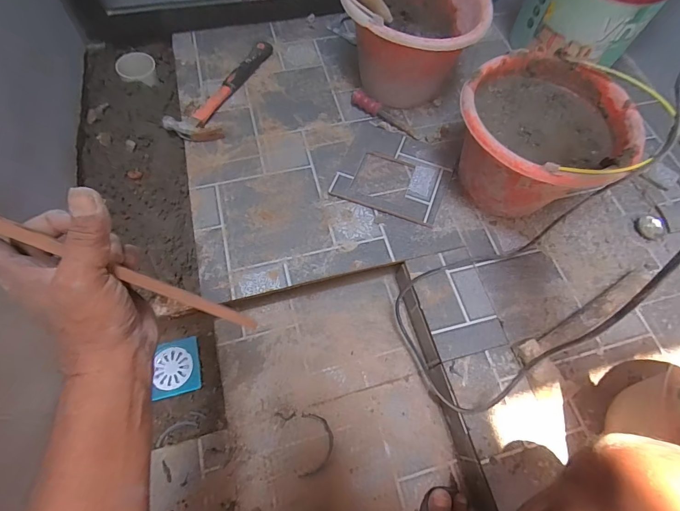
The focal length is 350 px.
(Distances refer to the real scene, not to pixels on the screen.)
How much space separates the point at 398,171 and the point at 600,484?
1.995 feet

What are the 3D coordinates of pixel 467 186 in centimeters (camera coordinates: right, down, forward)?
(25.4, -13.8, 70.5)

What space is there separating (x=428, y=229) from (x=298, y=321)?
0.316 meters

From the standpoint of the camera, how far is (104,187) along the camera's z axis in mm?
737

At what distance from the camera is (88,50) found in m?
0.905

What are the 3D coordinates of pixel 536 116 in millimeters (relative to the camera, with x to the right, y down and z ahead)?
(350, -247, 630)

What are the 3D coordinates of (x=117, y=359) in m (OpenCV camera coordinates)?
(-0.161, 0.075, 0.255)

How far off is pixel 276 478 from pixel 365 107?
0.767 m

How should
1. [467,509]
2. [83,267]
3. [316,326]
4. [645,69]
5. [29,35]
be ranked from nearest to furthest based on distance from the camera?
[83,267], [467,509], [316,326], [29,35], [645,69]

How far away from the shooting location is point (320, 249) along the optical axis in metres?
0.674

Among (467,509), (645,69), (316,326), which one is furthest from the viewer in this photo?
(645,69)

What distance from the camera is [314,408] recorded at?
2.079ft

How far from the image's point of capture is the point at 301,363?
664 millimetres

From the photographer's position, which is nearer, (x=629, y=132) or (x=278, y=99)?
(x=629, y=132)

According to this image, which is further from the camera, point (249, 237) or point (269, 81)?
point (269, 81)

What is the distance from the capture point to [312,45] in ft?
3.077

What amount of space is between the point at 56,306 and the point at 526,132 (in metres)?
0.681

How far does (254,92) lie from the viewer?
853 mm

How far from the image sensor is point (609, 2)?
0.742 meters

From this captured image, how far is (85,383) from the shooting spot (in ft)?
0.806

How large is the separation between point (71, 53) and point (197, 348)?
0.799 metres

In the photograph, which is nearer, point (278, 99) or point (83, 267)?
point (83, 267)

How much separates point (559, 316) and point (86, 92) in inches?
44.98
